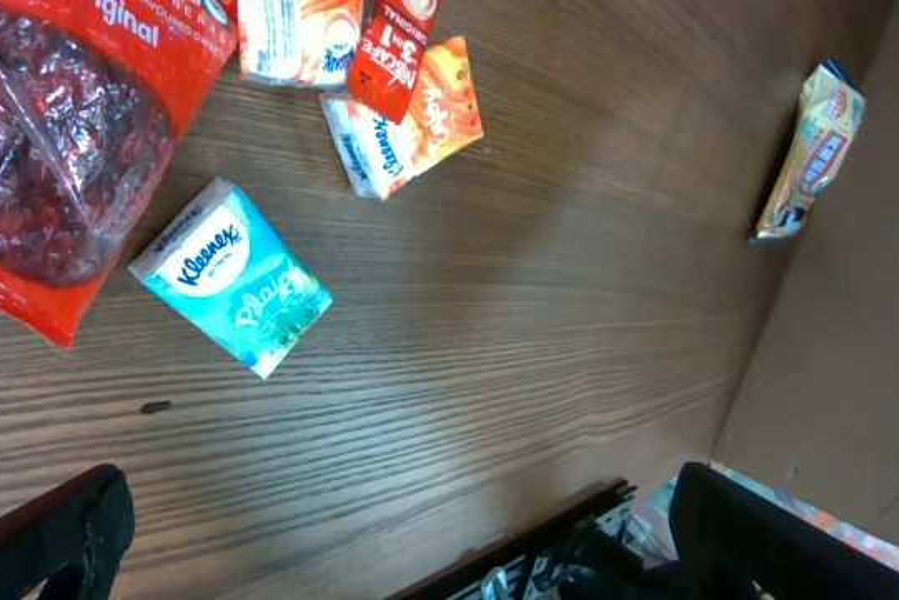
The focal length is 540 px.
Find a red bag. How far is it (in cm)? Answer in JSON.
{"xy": [37, 94], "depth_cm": 13.7}
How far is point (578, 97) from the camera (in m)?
0.370
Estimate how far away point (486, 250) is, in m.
0.361
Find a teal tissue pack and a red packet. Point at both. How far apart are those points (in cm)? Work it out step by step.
Teal tissue pack: at (218, 265), depth: about 20.9 cm
Red packet: at (385, 72), depth: about 22.6 cm
Gap across the image: about 10.4 cm
Depth gap = 22.6 - 20.9 = 1.7 cm
Distance = sqrt(gap across the image^2 + depth gap^2) = sqrt(10.4^2 + 1.7^2) = 10.5 cm
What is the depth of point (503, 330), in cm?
40.5
